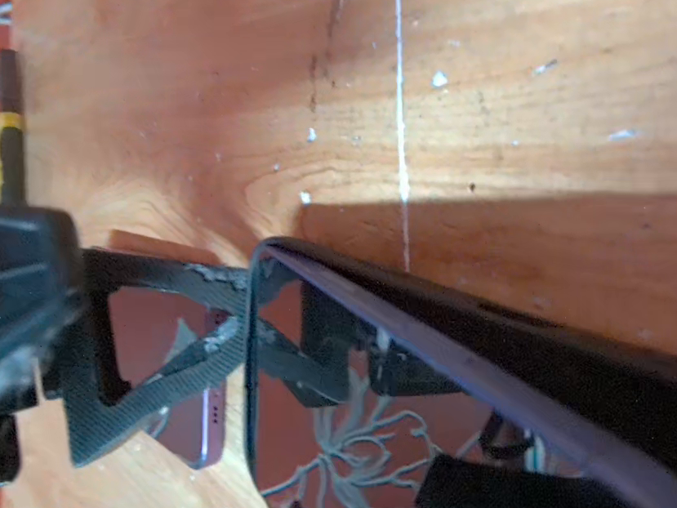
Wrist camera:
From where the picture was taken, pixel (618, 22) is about 8.9 centimetres away.
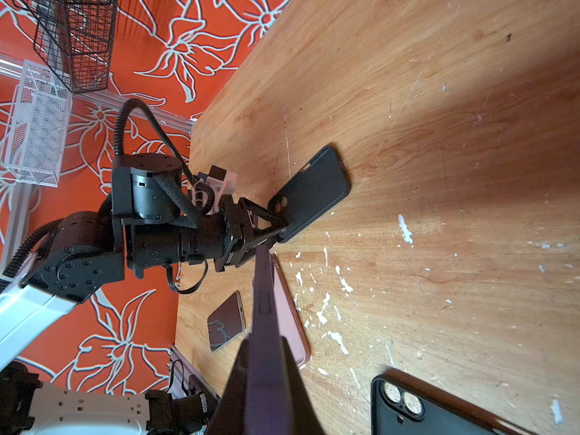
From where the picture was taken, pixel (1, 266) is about 53.5 centimetres away.
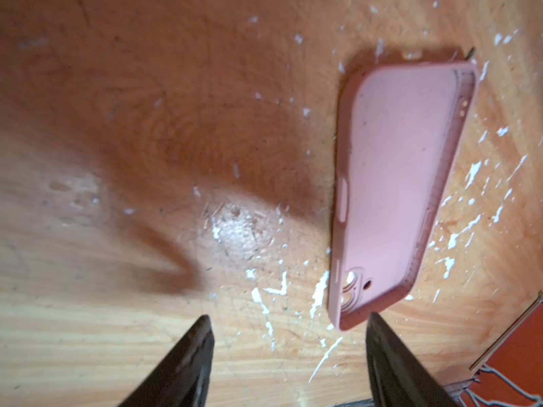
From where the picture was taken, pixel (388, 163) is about 11.4 centimetres away.
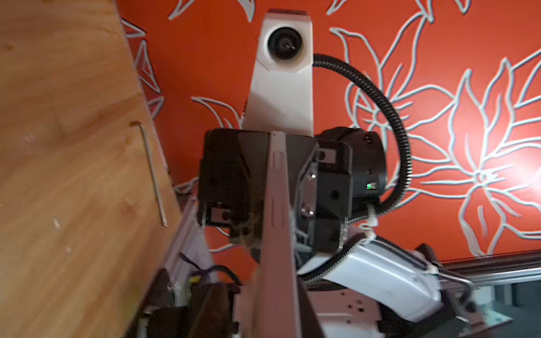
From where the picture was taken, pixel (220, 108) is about 70.7 centimetres away.
